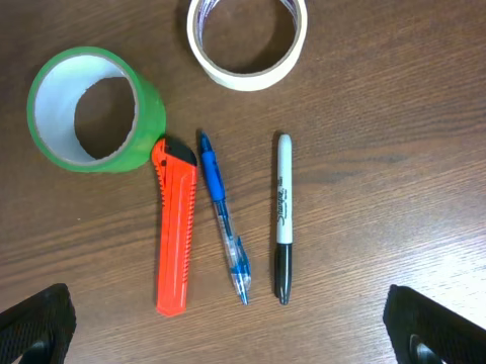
What forward distance along the approach axis separates the fingertips from the green tape roll seen at (85, 65)? A rough figure will do. About 19 centimeters.
What forward distance along the approach axis separates the fingertips from the black-and-grey marker seen at (286, 217)? A rough figure will do. About 15 centimeters.
What forward distance along the approach axis separates the fingertips from the blue pen seen at (236, 254)? A rough figure will do. About 15 centimeters.
What forward distance along the approach axis separates the fingertips from the orange utility knife seen at (172, 156)? A rough figure will do. About 18 centimeters.
lateral offset of the orange utility knife seen at (172, 156) from the gripper fingers? A rough figure will do. Left: 5 centimeters.
How big a vertical shift, in the gripper's frame, aims the gripper at the green tape roll seen at (85, 65)? A rough figure will do. Up: 5 centimeters.
